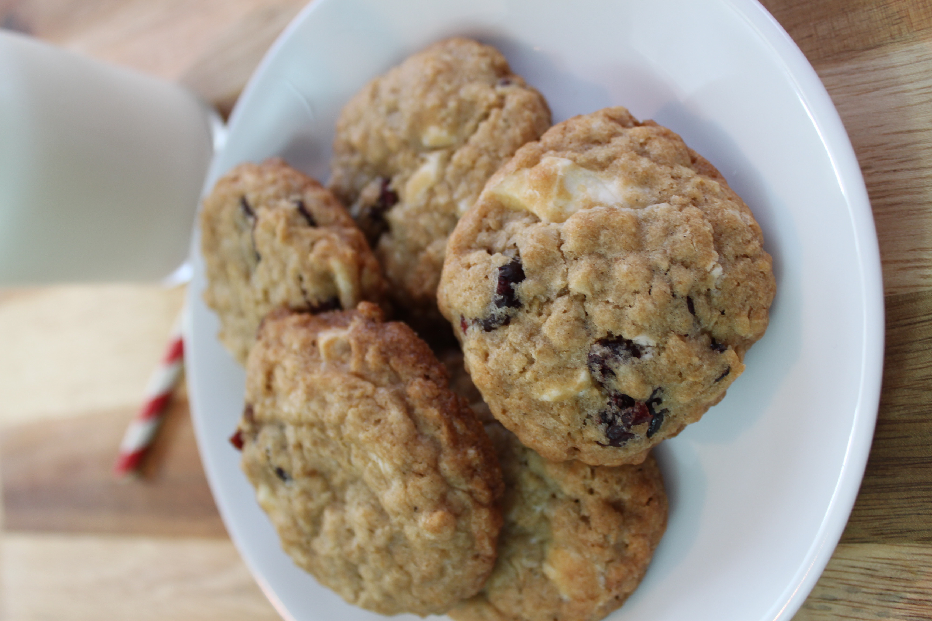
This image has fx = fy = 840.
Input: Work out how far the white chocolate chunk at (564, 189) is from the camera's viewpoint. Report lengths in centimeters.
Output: 16.5 centimeters
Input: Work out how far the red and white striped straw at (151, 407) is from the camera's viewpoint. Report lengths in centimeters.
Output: 29.2 centimeters
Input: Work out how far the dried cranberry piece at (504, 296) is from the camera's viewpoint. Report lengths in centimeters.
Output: 16.4 centimeters
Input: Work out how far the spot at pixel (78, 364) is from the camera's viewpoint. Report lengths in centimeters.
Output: 32.3 centimeters
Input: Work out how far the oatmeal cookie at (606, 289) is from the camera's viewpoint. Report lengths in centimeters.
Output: 16.0 centimeters
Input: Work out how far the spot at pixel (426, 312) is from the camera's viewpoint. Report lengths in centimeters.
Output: 20.8 centimeters
